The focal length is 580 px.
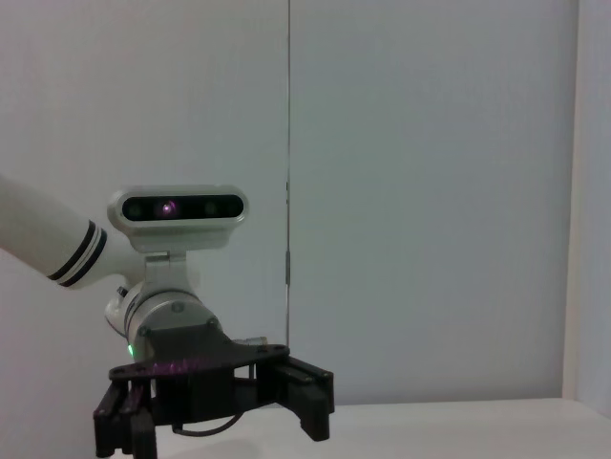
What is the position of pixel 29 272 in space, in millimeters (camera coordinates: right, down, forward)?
(-333, 48, 688)

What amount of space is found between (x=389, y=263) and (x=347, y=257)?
0.053m

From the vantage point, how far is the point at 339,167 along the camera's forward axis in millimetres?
712

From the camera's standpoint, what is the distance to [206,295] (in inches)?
28.16

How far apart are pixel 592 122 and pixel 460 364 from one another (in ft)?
1.120

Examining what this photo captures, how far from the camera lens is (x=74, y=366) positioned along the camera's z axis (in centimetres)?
70.8

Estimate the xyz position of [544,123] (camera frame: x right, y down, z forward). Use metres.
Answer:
(0.291, -0.134, 0.729)

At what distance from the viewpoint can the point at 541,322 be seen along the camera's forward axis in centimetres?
75.7

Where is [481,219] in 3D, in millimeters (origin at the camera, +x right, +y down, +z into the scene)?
(215, -15, 734)

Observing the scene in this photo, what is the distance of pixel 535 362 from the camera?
762 mm

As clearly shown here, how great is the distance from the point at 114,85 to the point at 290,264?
0.969 ft

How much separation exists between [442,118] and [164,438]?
0.492m

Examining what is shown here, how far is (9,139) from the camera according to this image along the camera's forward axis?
0.670 meters

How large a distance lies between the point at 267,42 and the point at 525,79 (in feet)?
1.049

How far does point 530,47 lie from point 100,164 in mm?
538

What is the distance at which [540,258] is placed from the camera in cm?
74.7

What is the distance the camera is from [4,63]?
0.662 m

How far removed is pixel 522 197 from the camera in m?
0.736
